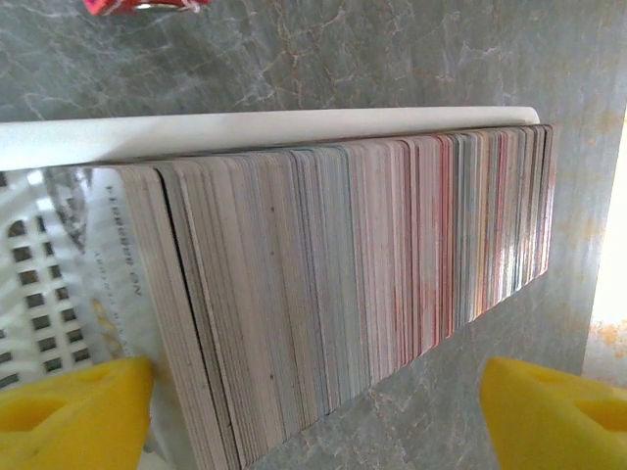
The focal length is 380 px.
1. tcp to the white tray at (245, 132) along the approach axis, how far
0.035 m.
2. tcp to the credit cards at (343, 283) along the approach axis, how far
0.028 m.
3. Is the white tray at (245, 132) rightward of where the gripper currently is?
No.
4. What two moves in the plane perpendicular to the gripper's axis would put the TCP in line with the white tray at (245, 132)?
Left 0.020 m / up 0.052 m.
